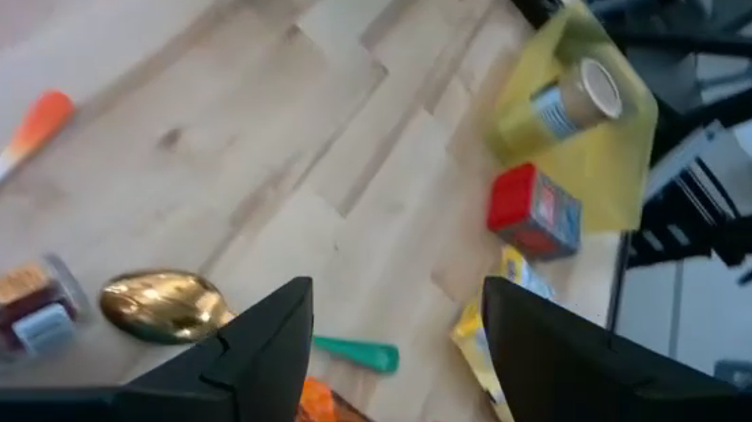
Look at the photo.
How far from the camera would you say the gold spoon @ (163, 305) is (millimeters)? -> 239 millimeters.
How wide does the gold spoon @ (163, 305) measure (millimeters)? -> 41 millimeters.
